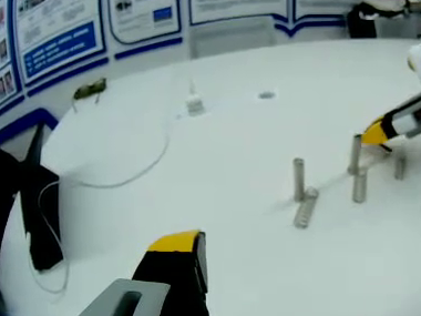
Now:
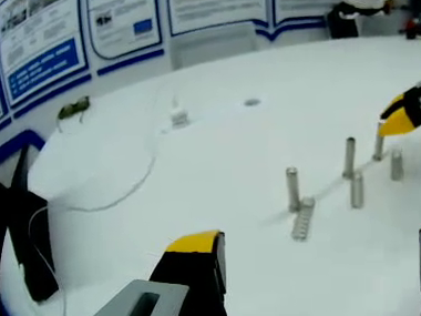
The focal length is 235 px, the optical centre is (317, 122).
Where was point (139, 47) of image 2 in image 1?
[157, 34]
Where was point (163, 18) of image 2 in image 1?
[183, 7]
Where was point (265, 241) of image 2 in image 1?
[268, 226]
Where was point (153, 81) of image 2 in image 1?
[170, 68]
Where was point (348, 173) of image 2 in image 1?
[353, 169]
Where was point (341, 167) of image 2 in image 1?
[347, 163]
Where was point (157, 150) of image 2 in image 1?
[171, 134]
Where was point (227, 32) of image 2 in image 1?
[246, 25]
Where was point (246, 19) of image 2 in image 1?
[266, 13]
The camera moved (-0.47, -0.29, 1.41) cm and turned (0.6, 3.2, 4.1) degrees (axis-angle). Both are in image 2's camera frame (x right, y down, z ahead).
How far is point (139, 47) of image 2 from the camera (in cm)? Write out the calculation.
Match in image 1: (157, 34)
Lens distortion: too large to triangulate
Depth by eye ≈ 151.7 cm
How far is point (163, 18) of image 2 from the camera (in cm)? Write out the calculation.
Match in image 1: (183, 7)
Lens distortion: too large to triangulate
Depth by eye ≈ 155.5 cm
